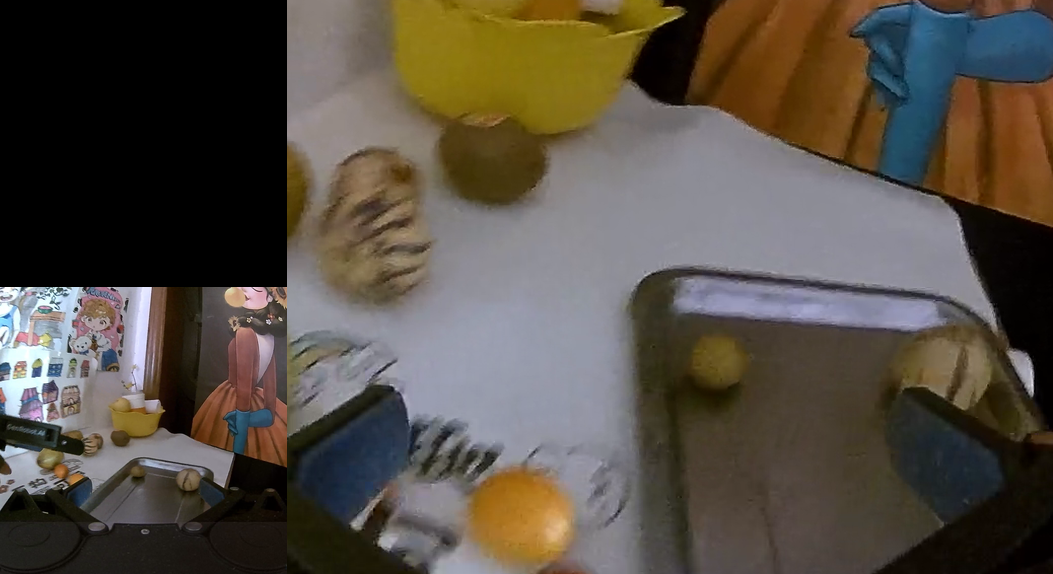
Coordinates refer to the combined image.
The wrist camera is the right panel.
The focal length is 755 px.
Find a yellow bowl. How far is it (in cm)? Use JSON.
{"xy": [521, 67], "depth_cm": 44.8}
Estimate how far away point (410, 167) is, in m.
0.368
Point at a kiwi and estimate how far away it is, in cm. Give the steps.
Pixel: (495, 158)
Endpoints: (439, 160), (547, 160)
Size in pixels = 547 - 439 = 108 px
Physical size ~ 6.2 cm
Distance = focal length * physical size / size in pixels = 755 * 6.2 / 108 = 43.3 cm
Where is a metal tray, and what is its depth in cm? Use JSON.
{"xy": [804, 523], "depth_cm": 27.3}
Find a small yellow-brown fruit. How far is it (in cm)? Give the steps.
Pixel: (716, 362)
Endpoints: (708, 395), (727, 333)
Size in pixels = sqrt((727 - 708)**2 + (395 - 333)**2) = 65 px
Physical size ~ 2.9 cm
Distance = focal length * physical size / size in pixels = 755 * 2.9 / 65 = 33.7 cm
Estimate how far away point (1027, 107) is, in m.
0.805
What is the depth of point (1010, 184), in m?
0.852
